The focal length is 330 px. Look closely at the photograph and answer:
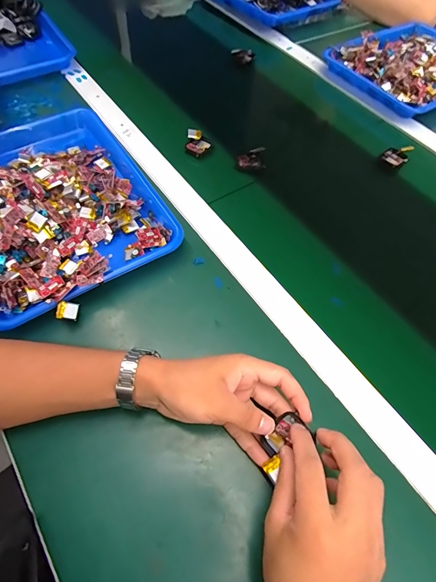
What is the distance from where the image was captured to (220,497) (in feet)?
1.014

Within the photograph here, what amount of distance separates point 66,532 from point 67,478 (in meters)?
0.042

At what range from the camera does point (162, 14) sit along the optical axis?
1020mm

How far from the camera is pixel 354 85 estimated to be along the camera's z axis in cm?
63.3

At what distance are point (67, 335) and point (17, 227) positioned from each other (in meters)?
0.152

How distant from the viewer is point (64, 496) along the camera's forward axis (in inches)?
11.82

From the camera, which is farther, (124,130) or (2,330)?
(124,130)

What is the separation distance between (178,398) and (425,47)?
2.815ft

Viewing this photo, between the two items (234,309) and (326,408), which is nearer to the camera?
(326,408)

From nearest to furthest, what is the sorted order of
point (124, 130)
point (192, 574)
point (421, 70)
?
point (192, 574) → point (124, 130) → point (421, 70)

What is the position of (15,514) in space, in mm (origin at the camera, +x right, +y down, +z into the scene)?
(-274, 301, 451)

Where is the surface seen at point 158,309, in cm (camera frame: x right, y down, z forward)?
(-7.2, 2.3, 40.5)

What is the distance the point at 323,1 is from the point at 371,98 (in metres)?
0.326

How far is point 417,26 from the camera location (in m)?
0.746

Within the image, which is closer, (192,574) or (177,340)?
(192,574)

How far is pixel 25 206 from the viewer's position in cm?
41.6

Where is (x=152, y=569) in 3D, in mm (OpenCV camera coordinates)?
(-56, 237, 285)

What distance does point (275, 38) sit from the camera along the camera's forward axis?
28.18 inches

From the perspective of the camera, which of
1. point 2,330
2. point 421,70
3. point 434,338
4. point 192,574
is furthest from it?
point 434,338

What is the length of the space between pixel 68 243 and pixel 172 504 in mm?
309

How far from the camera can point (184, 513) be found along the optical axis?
30.4cm

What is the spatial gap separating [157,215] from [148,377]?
0.246 metres

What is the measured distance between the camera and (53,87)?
602mm
